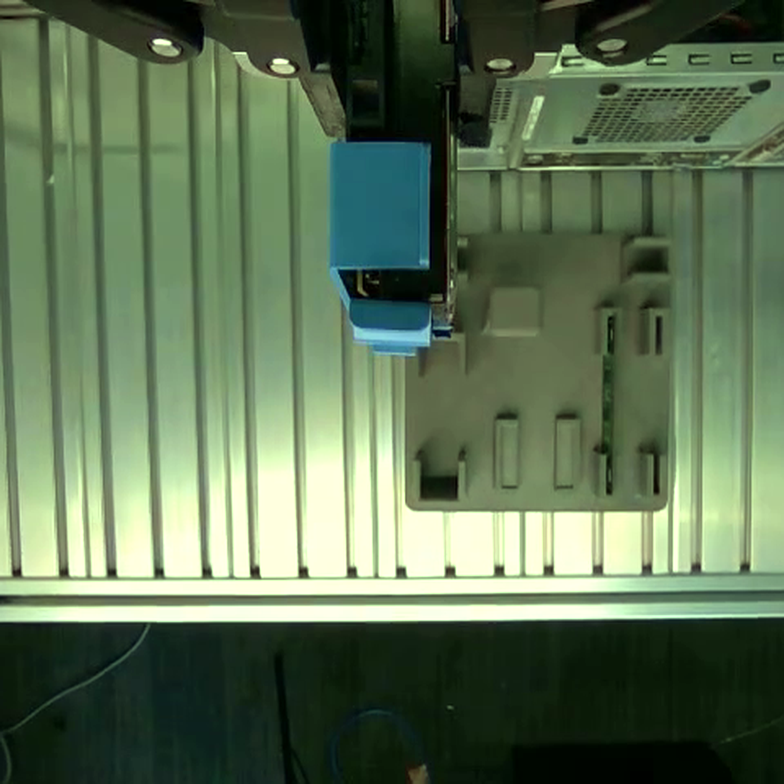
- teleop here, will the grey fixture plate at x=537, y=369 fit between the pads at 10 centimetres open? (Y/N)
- N
